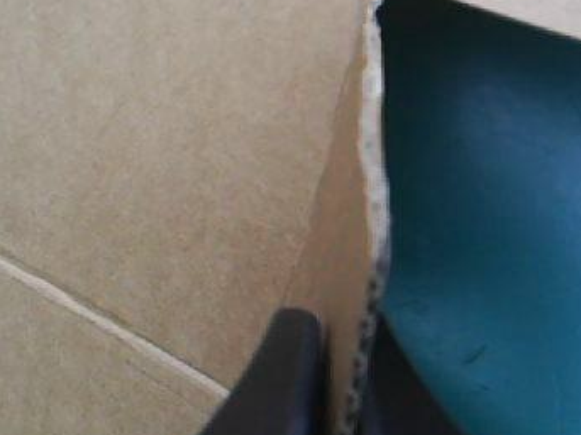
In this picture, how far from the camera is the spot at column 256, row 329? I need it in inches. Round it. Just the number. 10
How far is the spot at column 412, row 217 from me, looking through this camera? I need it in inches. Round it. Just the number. 10
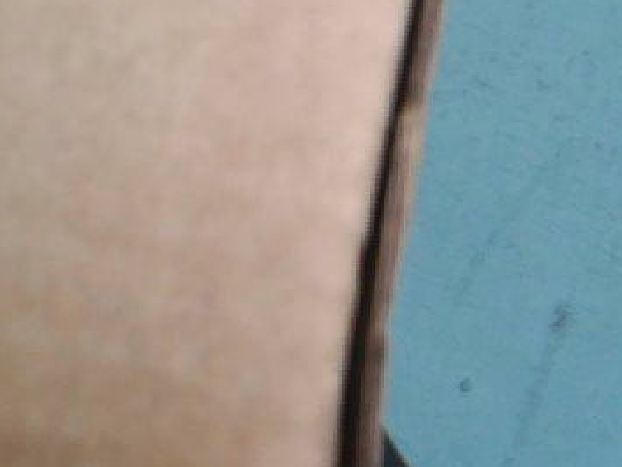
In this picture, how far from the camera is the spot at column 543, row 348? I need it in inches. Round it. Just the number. 11
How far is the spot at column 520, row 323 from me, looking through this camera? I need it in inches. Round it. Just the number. 11
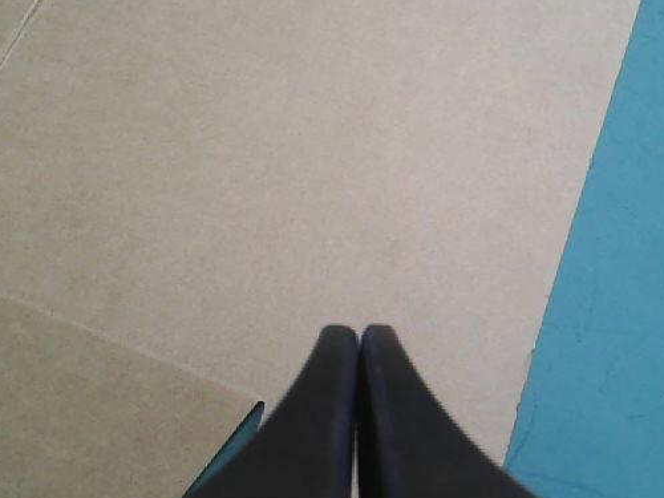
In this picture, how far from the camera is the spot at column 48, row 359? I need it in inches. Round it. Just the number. 11
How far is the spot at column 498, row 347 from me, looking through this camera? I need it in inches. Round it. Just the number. 11
